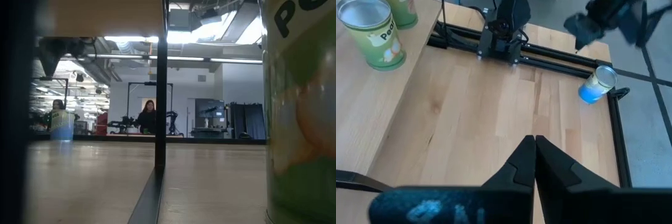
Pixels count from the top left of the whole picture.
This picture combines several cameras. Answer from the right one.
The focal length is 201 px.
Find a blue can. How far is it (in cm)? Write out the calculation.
Location: (596, 85)
Opposite edges: (582, 99), (613, 69)
Apparent size = √((613 − 582)² + (99 − 69)²) = 43 px
Actual size ≈ 11.7 cm
Depth = focal length × actual size / apparent size = 201 × 11.7 / 43 = 54.7 cm
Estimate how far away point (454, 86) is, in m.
0.537
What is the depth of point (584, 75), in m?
0.644
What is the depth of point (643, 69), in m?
2.065
